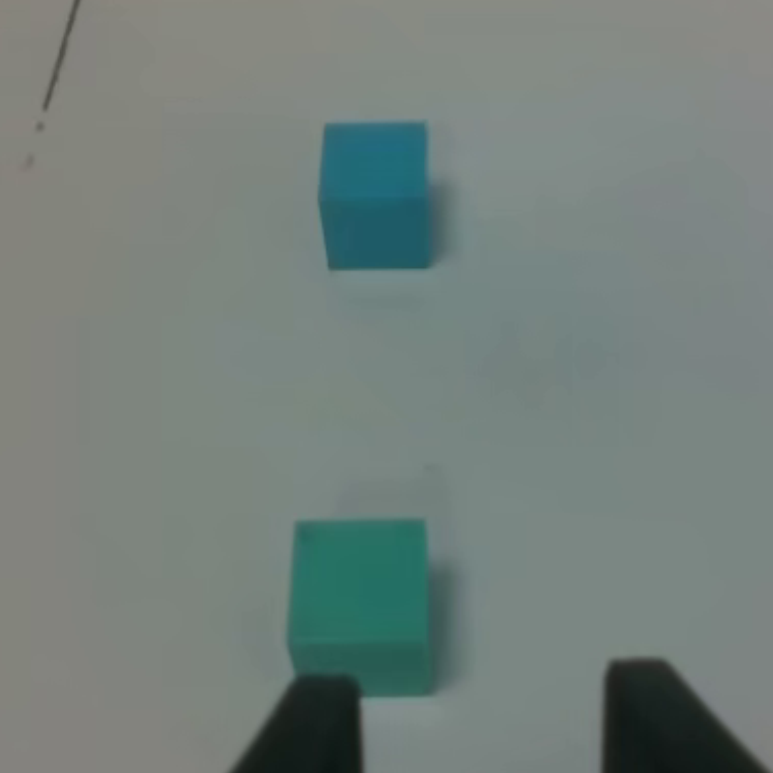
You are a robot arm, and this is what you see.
Does the blue cube at (378,195) need to move down or up in the image so that it reaches the teal-green cube at (359,605)?
Down
Is the width of the teal-green cube at (359,605) over 6 cm? Reply YES or NO.
NO
